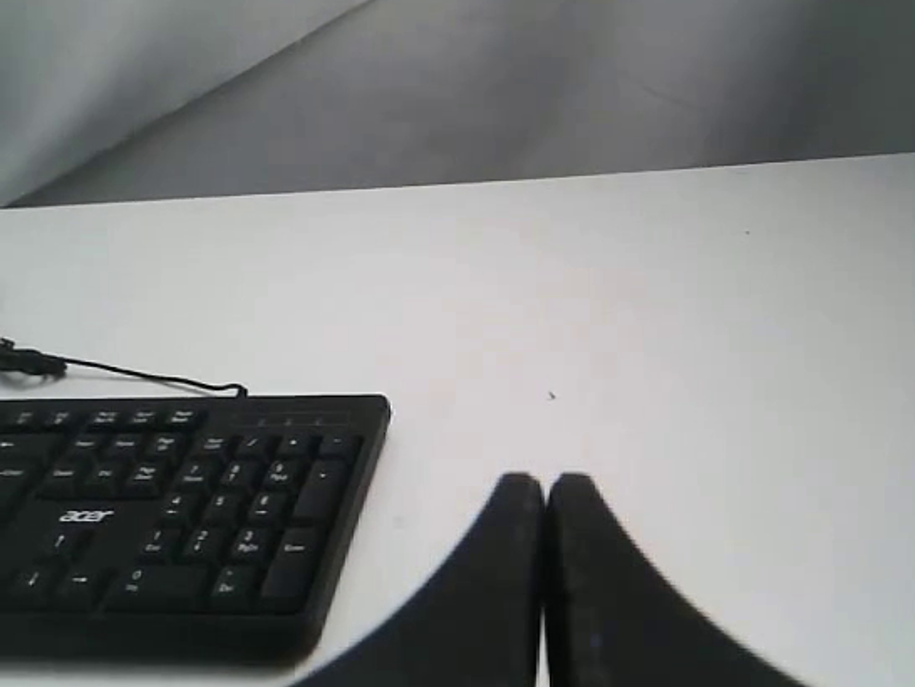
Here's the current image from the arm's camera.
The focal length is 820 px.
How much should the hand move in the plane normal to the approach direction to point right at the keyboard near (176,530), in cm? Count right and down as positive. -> (-14.7, 11.7)
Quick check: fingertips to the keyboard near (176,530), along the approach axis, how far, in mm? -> 196
